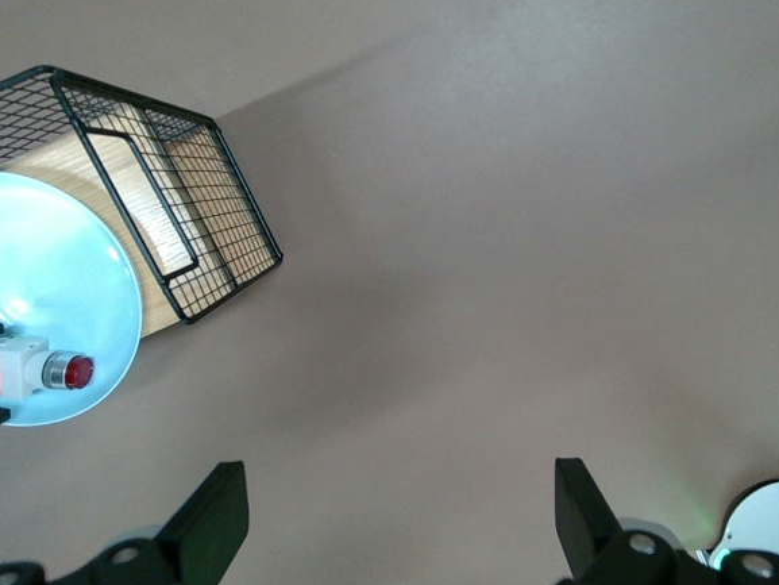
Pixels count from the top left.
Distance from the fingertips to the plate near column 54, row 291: 34.5 cm.
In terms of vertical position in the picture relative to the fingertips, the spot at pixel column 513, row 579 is further down.
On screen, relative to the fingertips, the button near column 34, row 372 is higher.
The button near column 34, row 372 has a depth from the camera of 37.0 cm.
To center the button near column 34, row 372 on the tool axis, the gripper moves 27.4 cm left and 3.2 cm down.
